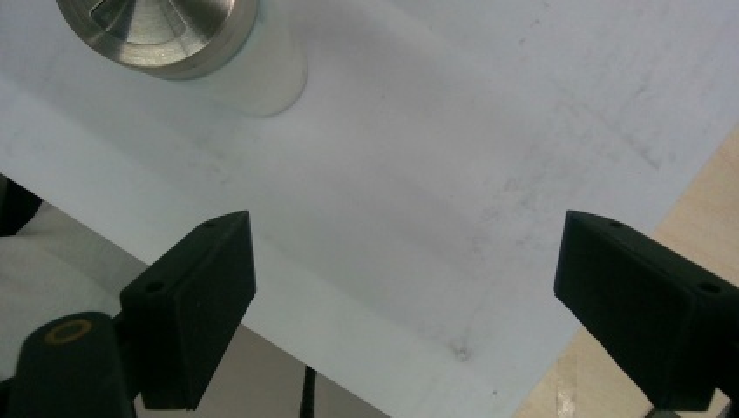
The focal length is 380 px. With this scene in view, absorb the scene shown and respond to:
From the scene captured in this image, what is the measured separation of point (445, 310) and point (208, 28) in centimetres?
17.1

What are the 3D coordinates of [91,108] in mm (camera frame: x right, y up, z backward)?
(-146, 53, -198)

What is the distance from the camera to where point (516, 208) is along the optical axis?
0.200 m

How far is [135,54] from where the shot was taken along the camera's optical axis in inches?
3.81

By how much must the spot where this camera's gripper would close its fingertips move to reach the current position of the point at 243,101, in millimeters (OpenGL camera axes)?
(-60, 52, -40)

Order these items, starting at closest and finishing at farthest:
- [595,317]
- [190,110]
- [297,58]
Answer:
[595,317] < [297,58] < [190,110]

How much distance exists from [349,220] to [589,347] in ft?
0.499

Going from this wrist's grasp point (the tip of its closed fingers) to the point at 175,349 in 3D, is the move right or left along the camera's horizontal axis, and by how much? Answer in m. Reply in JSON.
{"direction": "left", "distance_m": 0.042}

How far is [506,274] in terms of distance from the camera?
0.204 m

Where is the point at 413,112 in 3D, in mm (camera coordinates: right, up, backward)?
(24, 51, -196)

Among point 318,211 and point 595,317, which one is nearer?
point 595,317

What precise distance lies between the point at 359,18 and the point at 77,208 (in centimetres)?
18.1

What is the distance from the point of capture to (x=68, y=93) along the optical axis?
0.197 meters

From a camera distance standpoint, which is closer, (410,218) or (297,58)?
(297,58)

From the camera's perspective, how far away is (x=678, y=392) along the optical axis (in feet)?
0.218

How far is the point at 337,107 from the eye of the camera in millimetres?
196

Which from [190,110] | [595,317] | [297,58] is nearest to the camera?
[595,317]

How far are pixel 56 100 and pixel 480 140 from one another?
0.733 feet

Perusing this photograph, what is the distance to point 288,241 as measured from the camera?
20.3 centimetres

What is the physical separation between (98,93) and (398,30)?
160mm

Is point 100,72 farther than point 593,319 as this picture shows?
Yes

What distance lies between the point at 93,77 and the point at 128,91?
0.064 feet

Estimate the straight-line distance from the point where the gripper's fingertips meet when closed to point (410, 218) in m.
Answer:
0.090

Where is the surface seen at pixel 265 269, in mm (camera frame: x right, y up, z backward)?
(-55, -32, -204)

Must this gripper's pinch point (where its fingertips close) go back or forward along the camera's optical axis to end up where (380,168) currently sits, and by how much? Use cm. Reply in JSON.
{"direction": "forward", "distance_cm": 8.7}

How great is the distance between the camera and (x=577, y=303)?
0.093 metres

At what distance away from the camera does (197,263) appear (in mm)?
73
